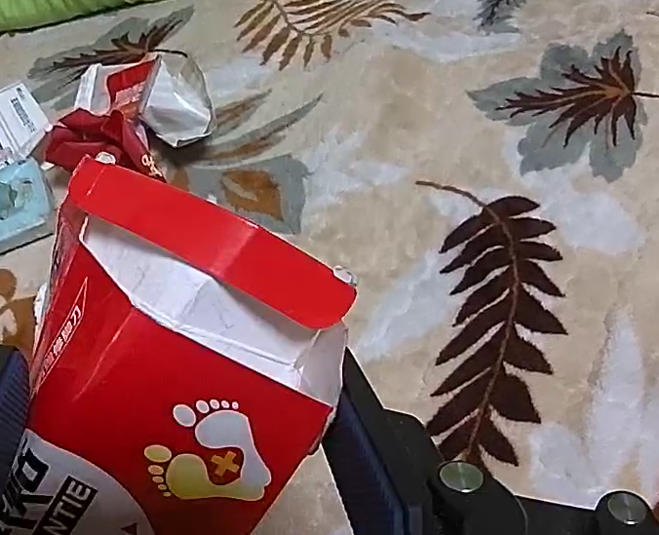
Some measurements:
Prompt: Estimate how far the point at <610, 403> lies from the point at <631, 101> in the physical scene.
Response: It comes to 21.8 centimetres.

Prompt: Checking: how far is the point at <55, 57> from my camera right now?
Response: I'd estimate 47.1 centimetres.

Prompt: How far apart, point to point, are the point at <213, 189> and the point at <93, 426>?
Response: Looks like 24.9 centimetres.

Prompt: Which one is less deep in the scene, the point at <93, 426> or the point at <162, 87>?
Response: The point at <93, 426>.

Prompt: Estimate the camera's range to the point at <211, 38>.
Response: Maybe 44.9 centimetres.

